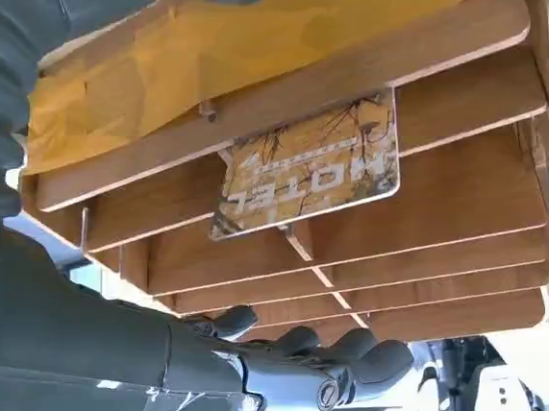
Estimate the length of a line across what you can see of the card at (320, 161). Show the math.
Actual size ≈ 5.3 cm
Edges: (222, 188), (397, 141)
Apparent size = sqrt((397 - 222)^2 + (188 - 141)^2) = 181 px
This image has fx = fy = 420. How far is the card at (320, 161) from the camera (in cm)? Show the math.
Depth = focal length * actual size / apparent size = 420 * 5.3 / 181 = 12.3 cm
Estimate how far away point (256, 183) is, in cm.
12.1
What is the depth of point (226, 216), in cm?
11.9
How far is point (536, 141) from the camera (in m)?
0.15
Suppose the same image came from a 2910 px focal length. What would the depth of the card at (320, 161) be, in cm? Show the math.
Depth = focal length * actual size / apparent size = 2910 * 5.3 / 181 = 85.2 cm
